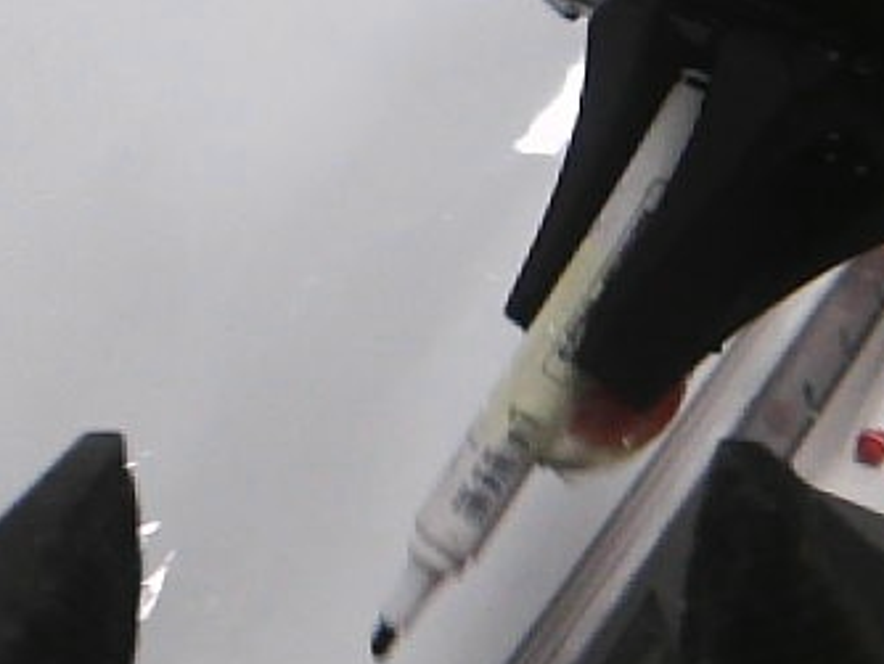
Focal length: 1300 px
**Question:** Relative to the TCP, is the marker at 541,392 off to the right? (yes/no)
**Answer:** yes

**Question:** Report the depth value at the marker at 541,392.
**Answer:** Around 24.1 centimeters.

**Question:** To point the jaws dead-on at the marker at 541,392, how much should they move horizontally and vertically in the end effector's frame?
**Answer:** 2.5 centimeters right, then 5.4 centimeters down.

